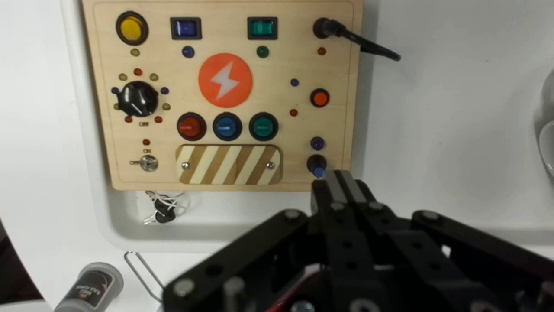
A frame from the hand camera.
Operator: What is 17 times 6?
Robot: 17 times 6 is 102.
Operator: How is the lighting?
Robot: The light is fairly even and bright enough to see the board clearly.
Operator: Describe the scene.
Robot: A wooden board fitted with colourful buttons, switches and a knob sits in a white tray. A black gripper reaches in from the bottom edge. A small container with a grey lid lies at the lower left.
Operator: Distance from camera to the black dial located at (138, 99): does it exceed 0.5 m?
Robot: No
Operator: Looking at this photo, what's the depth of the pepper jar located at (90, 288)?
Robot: It's roughly 0.300 m from the lens.
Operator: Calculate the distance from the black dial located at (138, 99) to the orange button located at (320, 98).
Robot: Looks like 0.137 m.
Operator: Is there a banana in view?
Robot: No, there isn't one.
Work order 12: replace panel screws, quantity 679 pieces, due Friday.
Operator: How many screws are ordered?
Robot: 679 pieces
